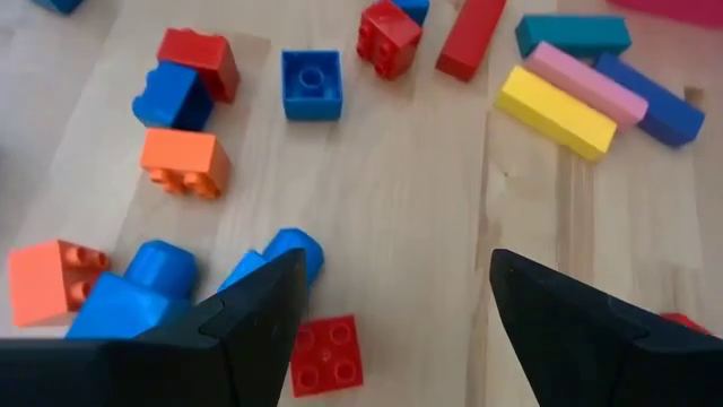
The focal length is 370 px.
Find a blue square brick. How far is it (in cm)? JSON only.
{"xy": [311, 84], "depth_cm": 20.8}
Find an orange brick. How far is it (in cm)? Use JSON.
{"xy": [185, 162], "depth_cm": 16.8}
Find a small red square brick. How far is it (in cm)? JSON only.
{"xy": [328, 355], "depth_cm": 16.2}
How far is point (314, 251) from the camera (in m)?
0.17
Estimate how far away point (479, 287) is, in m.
0.20
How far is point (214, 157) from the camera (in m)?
0.17
